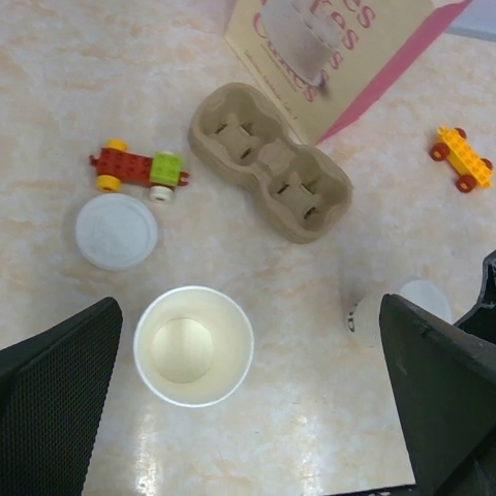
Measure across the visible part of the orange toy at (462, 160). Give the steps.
Real size ≈ 11.7 cm
Opposite edges: (436, 130), (486, 188)
Size in the image = √((486 − 436)² + (188 − 130)²) = 77 px
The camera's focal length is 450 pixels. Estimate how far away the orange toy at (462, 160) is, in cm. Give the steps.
Distance from the camera = focal length × real size ÷ size in the image = 450 × 11.7 ÷ 77 = 68.4 cm
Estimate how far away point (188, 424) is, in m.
0.513
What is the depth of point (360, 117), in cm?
68.3
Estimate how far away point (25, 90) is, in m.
0.558
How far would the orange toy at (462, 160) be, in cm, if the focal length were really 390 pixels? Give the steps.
Distance from the camera = focal length × real size ÷ size in the image = 390 × 11.7 ÷ 77 = 59.3 cm
